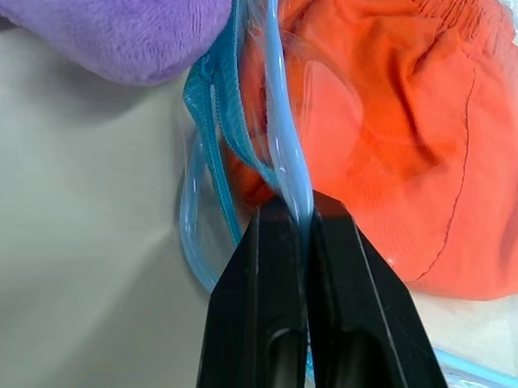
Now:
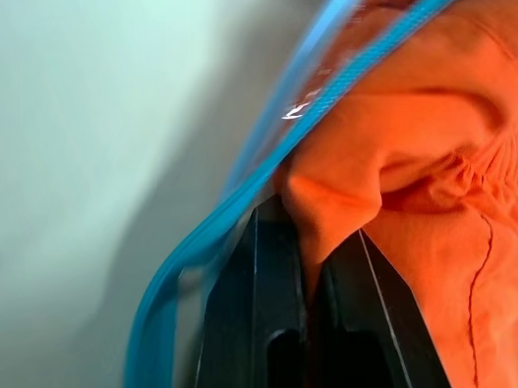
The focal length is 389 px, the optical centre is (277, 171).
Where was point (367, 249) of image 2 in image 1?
on the gripper
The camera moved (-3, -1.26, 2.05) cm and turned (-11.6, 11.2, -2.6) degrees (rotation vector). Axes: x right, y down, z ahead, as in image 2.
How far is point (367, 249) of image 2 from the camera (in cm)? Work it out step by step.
Same point in image 1: it moves with the camera, so can't triangulate
Depth by eye ≈ 6.8 cm
